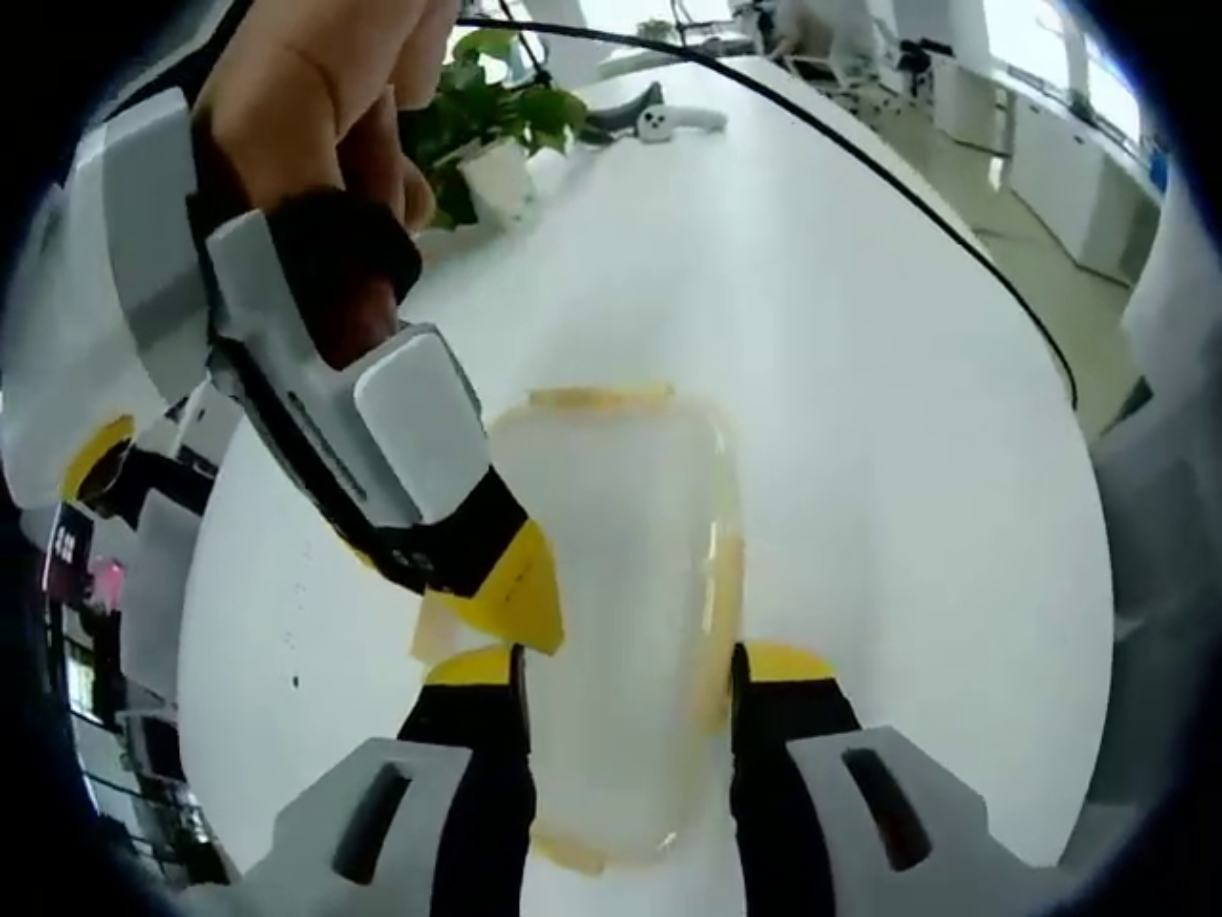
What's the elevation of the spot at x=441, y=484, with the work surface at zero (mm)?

It's 146 mm up.

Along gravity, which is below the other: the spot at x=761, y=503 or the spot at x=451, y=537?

It's the spot at x=761, y=503.

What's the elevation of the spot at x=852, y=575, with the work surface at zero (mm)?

It's 0 mm up.

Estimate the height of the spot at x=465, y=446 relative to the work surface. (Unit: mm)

Its height is 145 mm.

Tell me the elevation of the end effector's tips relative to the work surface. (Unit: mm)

I'd estimate 65 mm.

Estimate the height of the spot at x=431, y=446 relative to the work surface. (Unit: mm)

Its height is 151 mm.

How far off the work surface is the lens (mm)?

The camera is at 192 mm.

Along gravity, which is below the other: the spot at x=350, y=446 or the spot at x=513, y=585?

The spot at x=513, y=585 is lower.

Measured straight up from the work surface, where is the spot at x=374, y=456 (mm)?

It's 158 mm up.

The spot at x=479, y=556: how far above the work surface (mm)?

Its height is 126 mm.

